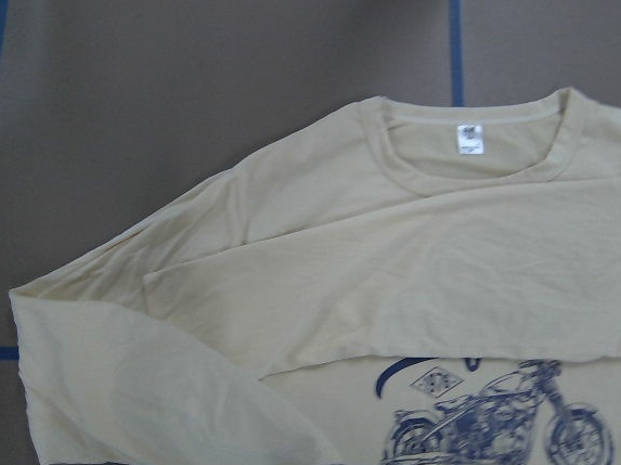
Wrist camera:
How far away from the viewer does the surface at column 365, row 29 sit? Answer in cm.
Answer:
Maybe 43.9 centimetres.
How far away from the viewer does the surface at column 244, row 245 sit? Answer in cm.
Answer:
I'd estimate 40.6 centimetres.
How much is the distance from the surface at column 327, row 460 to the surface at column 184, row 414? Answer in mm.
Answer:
Roughly 96 millimetres.
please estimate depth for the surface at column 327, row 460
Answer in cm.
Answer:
It's roughly 23.6 centimetres from the lens.
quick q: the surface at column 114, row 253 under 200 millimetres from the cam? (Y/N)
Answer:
N.
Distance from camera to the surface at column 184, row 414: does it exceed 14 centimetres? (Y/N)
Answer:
Y.
